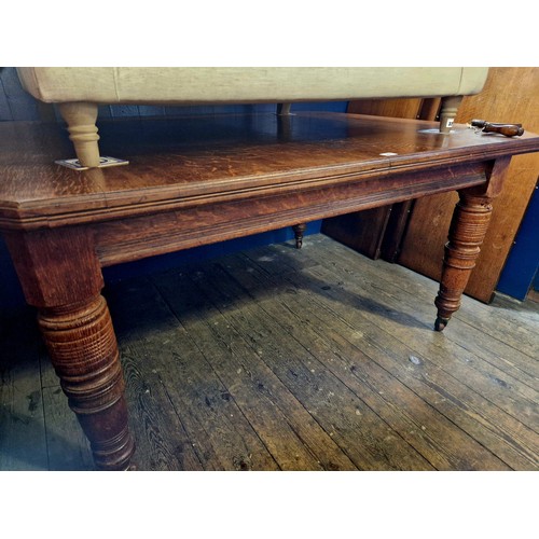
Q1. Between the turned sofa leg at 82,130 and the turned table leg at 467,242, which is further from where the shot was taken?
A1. turned table leg

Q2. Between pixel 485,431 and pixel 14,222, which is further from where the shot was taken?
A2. pixel 485,431

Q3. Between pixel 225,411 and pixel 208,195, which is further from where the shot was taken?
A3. pixel 225,411

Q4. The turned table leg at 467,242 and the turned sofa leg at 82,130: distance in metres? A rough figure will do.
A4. 1.4

